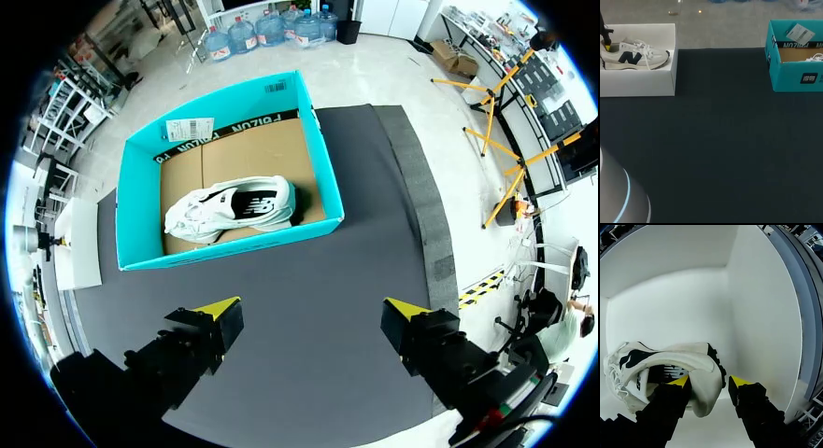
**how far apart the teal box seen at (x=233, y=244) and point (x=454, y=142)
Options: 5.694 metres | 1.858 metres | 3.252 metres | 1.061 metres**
1.858 metres

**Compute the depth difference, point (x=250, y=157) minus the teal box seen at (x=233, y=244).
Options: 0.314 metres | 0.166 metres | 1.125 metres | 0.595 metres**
0.166 metres

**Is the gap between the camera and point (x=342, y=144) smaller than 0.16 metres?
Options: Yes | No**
No

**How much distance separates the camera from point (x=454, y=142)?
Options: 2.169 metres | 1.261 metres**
1.261 metres

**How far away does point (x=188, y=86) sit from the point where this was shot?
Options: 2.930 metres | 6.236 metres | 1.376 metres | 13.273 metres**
1.376 metres

